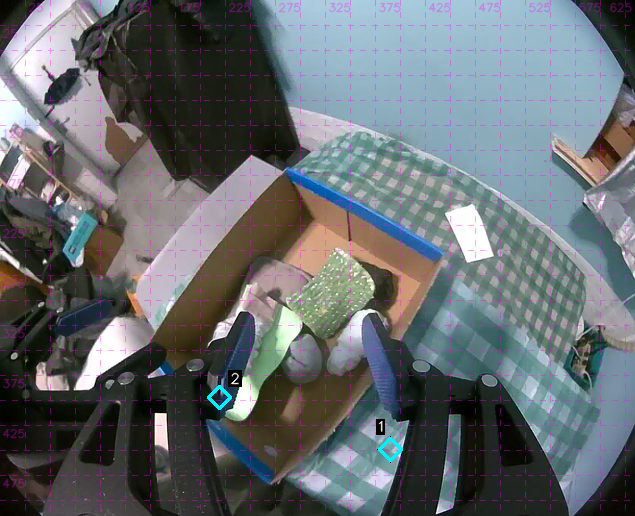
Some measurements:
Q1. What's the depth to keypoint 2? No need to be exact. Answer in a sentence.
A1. I'd say 0.07 meters.

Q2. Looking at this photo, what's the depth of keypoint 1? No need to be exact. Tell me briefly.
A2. Estimated at 0.24 meters.

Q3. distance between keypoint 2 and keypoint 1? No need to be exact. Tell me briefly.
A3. approx 0.31 meters

